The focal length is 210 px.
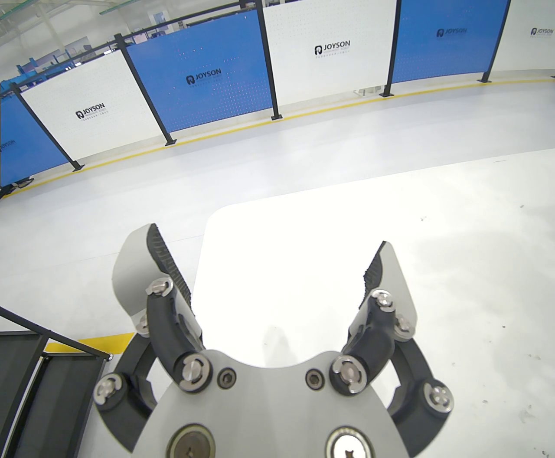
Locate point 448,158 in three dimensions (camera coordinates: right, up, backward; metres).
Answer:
(1.406, 0.597, -1.559)

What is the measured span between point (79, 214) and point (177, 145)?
1.36 meters

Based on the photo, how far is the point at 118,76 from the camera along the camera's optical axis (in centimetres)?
216.4

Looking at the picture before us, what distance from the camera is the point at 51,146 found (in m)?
2.44

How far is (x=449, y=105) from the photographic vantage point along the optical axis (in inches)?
86.24

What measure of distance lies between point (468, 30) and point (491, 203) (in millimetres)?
3625

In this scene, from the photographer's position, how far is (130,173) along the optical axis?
7.543 ft

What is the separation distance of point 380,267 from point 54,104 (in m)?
3.62

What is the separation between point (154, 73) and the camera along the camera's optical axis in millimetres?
2223

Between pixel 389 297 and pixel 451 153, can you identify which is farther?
pixel 451 153

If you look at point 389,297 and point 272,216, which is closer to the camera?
point 389,297

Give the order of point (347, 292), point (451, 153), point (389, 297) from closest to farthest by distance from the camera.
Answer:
1. point (389, 297)
2. point (347, 292)
3. point (451, 153)

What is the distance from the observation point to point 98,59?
2012 millimetres

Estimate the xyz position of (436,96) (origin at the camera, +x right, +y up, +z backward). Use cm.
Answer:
(206.6, 172.0, -240.7)

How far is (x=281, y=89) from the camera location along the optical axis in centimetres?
254.5

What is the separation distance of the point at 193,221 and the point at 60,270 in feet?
3.32

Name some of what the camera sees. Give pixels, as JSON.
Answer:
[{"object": "dark rack", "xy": [39, 391]}]

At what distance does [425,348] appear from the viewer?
218 mm
